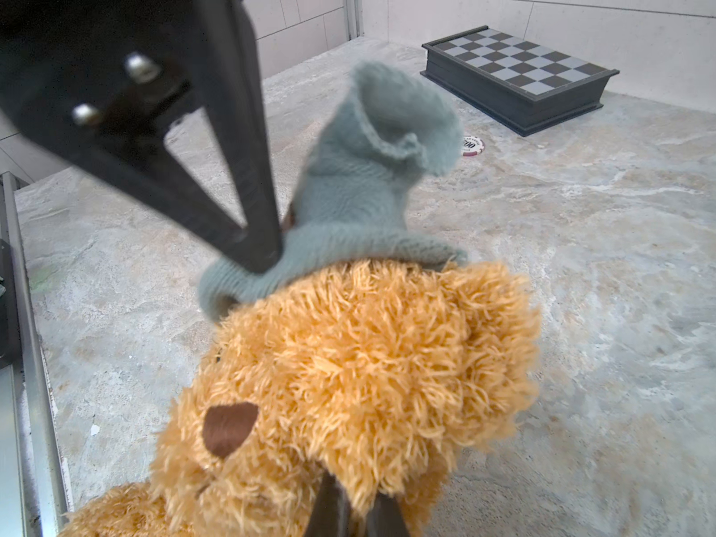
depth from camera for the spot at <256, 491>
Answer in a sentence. It's about 72 millimeters away.
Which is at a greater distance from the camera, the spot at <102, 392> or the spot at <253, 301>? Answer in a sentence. The spot at <102, 392> is farther.
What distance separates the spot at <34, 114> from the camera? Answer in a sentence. I'd say 80 millimeters.
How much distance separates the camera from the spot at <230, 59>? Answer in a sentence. I'd say 85 millimeters.
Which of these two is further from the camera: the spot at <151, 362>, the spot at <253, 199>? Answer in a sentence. I think the spot at <151, 362>.
